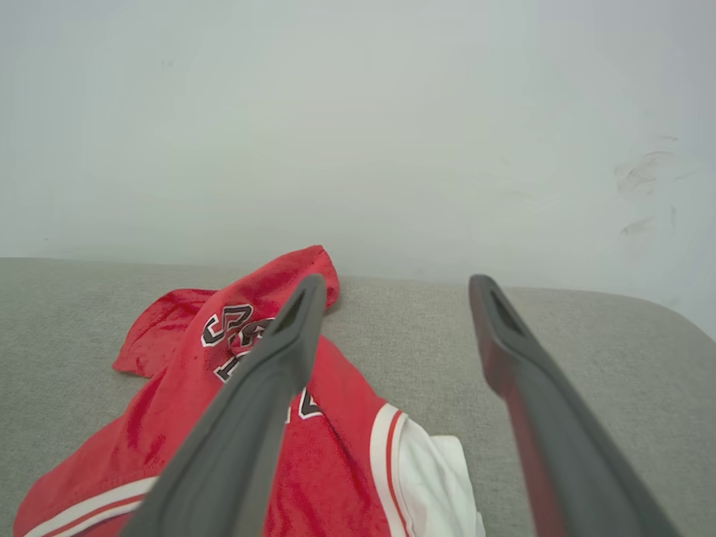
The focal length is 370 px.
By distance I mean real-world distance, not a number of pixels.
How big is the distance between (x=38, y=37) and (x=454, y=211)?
714mm

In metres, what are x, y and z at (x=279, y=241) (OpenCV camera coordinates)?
(-0.141, -0.050, 0.675)

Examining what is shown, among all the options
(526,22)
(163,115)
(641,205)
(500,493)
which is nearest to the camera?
(500,493)

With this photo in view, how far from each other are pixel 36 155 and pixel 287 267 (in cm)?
61.7

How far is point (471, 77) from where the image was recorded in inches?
19.50

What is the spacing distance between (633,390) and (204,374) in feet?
1.145

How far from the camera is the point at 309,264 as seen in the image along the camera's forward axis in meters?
0.421

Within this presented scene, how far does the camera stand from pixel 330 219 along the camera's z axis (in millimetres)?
636

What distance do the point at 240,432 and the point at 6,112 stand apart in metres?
0.885

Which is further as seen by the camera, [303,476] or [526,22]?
[526,22]

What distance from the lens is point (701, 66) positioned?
43.1cm

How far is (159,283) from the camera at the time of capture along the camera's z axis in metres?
0.470

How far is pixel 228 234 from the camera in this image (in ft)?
2.257

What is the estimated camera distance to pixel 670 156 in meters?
0.490

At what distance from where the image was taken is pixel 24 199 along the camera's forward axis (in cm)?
73.5

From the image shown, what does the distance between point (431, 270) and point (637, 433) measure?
1.390 ft

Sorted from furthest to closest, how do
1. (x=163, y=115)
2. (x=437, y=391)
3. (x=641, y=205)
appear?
(x=163, y=115) → (x=641, y=205) → (x=437, y=391)

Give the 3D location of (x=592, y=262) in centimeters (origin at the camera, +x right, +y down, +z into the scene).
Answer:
(40.5, -1.1, 58.8)

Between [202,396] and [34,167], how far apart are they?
2.315 ft

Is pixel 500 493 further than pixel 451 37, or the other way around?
pixel 451 37

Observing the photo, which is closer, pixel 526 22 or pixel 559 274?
pixel 526 22

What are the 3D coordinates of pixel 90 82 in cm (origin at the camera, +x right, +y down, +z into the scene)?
(-42.7, -29.8, 59.9)

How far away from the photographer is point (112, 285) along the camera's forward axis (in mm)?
470
